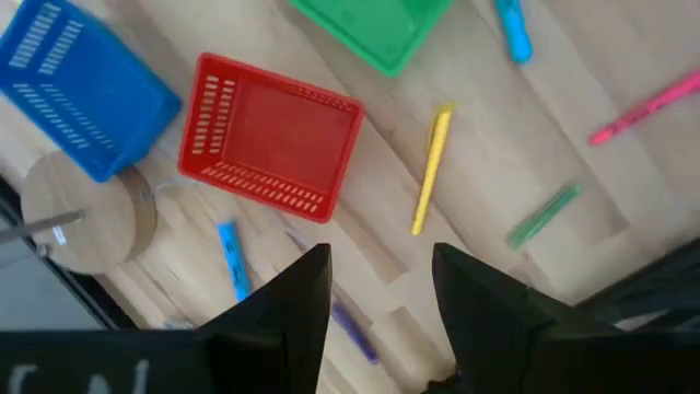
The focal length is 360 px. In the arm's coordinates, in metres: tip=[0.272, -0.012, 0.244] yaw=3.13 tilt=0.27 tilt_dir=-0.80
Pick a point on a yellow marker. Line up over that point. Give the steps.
Yellow marker: at (432, 169)
Spot straight below the gripper: (412, 178)
Gap right in the picture ≈ 0.020 m
Gap up in the picture ≈ 0.010 m
Picture right, in the arm's axes = (cos(yaw), sin(yaw)) = (cos(3.13), sin(3.13)) = (-1.000, 0.012)
Picture up, in the arm's axes = (-sin(yaw), cos(yaw)) = (-0.012, -1.000)
Move = gap right × picture right + gap up × picture up = 0.020 × (-1.000, 0.012) + 0.010 × (-0.012, -1.000) = (-0.020, -0.010) m
Target = tip + move = (0.272, -0.012) + (-0.020, -0.010) = (0.252, -0.022) m
Length of the move = √((-0.020)² + (-0.010)²) = 0.022 m
Lined up already (within 0.02 m)? 0.022 ≥ 0.02, so no
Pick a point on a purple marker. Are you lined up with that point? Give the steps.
Purple marker: at (352, 329)
Spot straight below the gripper: (412, 178)
Gap right in the picture ≈ -0.062 m
Gap up in the picture ≈ -0.171 m
Picture right, in the arm's axes = (cos(yaw), sin(yaw)) = (cos(3.13), sin(3.13)) = (-1.000, 0.012)
Picture up, in the arm's axes = (-sin(yaw), cos(yaw)) = (-0.012, -1.000)
Move = gap right × picture right + gap up × picture up = -0.062 × (-1.000, 0.012) + (-0.171) × (-0.012, -1.000) = (0.064, 0.170) m
Target = tip + move = (0.272, -0.012) + (0.064, 0.170) = (0.336, 0.158) m
Length of the move = √(0.064² + 0.170²) = 0.182 m
Lined up (within 0.02 m)? 0.182 ≥ 0.02, so no
